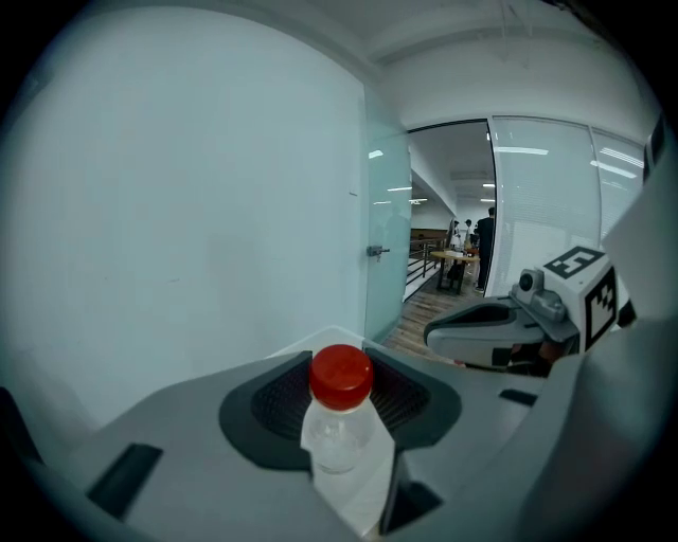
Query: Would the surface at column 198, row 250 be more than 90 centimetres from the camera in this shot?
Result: nope
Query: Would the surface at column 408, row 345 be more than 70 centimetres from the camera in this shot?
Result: yep
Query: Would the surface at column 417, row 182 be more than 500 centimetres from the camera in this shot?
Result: nope
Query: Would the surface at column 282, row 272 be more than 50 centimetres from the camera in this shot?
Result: yep
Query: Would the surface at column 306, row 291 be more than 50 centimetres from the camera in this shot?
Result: yep
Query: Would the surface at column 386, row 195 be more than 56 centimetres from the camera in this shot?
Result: yep
